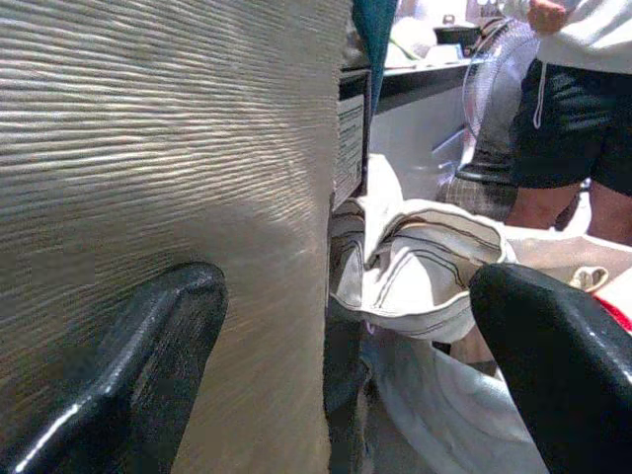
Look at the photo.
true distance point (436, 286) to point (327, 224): 9 in
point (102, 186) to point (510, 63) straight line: 54 in
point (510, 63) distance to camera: 48 in
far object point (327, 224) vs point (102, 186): point (327, 224)
